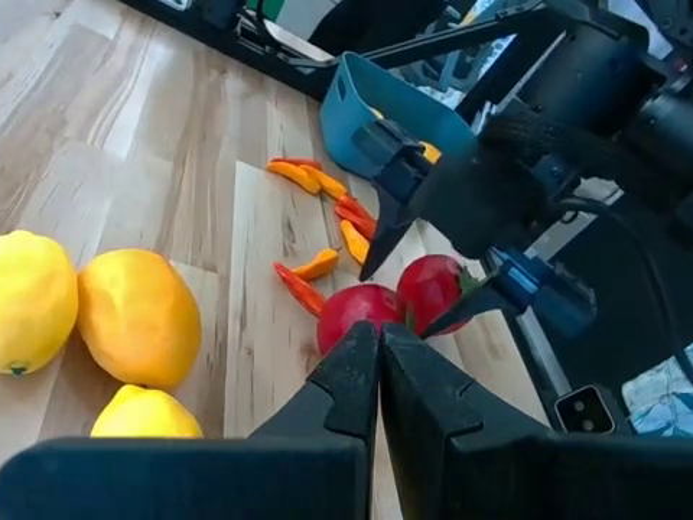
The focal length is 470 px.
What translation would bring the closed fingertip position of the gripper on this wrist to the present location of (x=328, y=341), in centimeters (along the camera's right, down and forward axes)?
(-2.0, 3.5, 20.5)

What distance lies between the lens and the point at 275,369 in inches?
11.91

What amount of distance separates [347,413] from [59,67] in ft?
1.41

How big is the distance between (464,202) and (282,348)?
15.6 centimetres

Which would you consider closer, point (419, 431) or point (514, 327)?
point (419, 431)

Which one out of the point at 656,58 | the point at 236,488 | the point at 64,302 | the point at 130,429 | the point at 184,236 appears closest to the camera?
the point at 236,488

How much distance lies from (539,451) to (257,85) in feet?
1.87

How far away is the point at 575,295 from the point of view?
0.27 meters

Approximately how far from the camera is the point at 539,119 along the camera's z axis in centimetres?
25.4

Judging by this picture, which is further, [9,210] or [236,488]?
[9,210]

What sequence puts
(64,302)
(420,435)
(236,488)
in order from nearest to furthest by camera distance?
(236,488) → (420,435) → (64,302)

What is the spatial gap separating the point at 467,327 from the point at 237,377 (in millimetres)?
256

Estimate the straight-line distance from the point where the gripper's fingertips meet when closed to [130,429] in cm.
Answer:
13.3

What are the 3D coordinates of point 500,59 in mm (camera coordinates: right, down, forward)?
(200, -261, 613)

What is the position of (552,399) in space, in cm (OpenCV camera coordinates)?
(19.4, 13.2, 44.3)

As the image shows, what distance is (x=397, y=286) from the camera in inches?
15.77

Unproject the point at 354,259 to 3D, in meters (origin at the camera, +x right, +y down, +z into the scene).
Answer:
(0.007, -0.001, 0.428)

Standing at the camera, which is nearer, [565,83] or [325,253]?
[565,83]

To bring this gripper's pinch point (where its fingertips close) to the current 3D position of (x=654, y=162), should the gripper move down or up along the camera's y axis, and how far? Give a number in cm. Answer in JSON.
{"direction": "up", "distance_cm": 6.7}

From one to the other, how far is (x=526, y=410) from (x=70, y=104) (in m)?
0.46

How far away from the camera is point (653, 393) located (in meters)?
1.77

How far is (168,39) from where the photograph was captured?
50.3cm

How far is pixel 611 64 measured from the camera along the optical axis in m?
0.24

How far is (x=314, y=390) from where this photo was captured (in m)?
0.07

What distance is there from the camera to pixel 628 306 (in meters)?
1.97

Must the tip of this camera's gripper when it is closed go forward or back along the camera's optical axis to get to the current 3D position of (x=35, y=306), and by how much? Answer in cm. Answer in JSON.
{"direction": "forward", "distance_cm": 9.0}

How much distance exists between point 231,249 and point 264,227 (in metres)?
0.05
